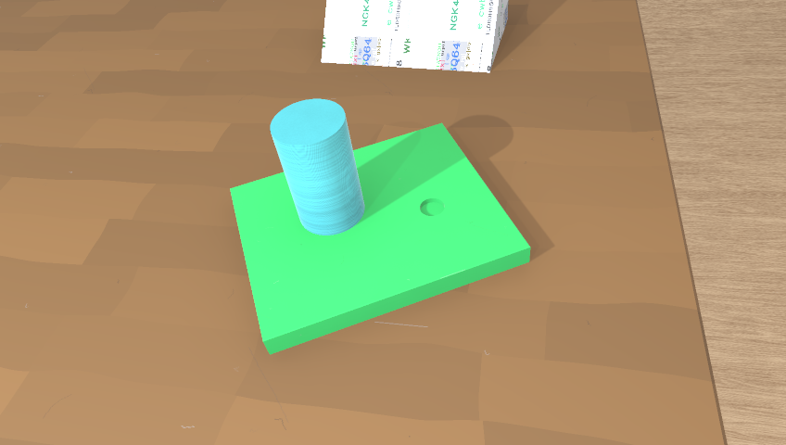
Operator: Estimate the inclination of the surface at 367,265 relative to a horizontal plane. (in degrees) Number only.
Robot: 0
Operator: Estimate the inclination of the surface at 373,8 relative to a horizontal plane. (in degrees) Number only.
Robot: 48
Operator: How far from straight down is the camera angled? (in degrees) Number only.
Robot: 44
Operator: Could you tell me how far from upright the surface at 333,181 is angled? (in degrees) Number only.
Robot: 0
